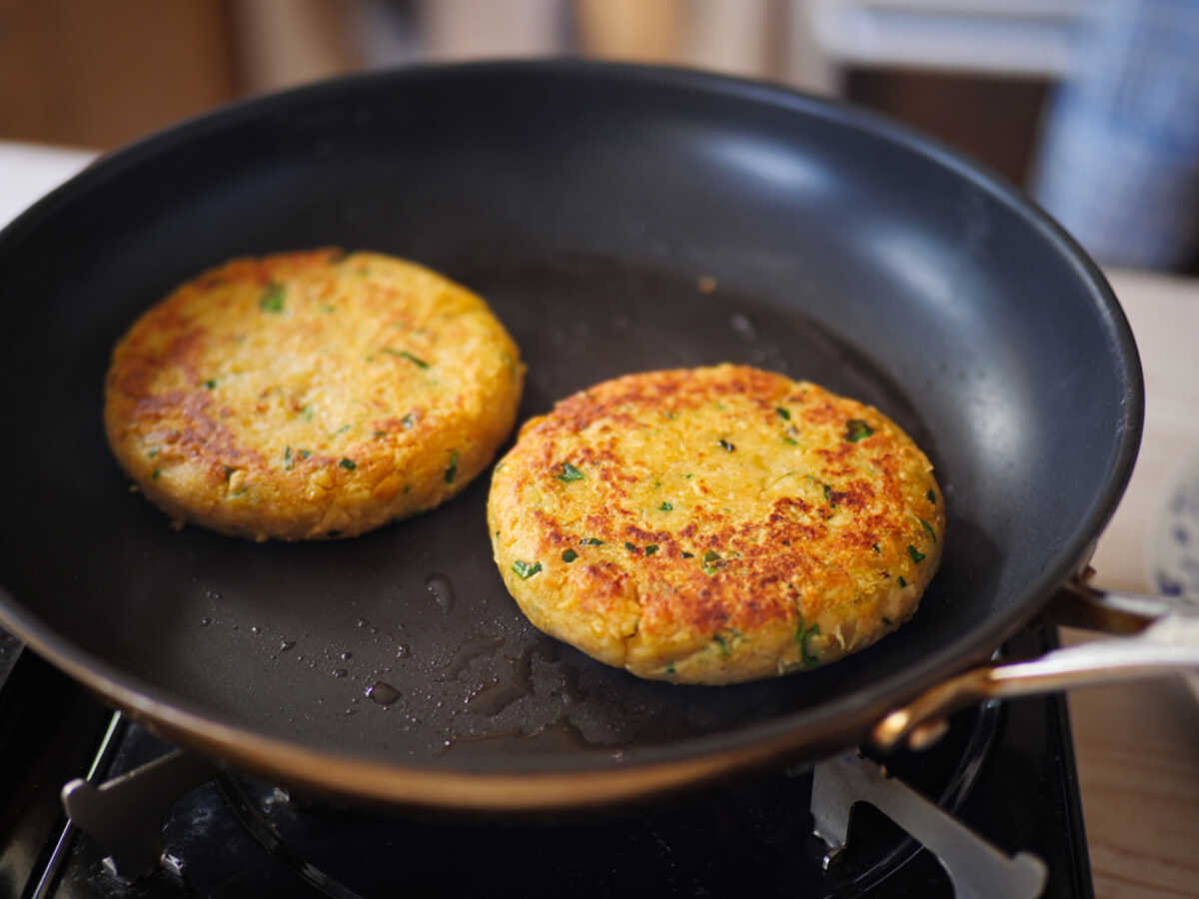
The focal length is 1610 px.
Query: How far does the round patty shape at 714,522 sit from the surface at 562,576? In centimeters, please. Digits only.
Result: 3.8
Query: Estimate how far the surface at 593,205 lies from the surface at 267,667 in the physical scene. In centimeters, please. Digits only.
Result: 18.4
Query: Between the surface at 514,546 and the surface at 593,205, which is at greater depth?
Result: surface at 593,205
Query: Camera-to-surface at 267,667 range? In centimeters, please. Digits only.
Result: 36.1
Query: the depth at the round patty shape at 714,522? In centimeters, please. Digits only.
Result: 36.7
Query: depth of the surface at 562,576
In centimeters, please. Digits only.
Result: 35.6
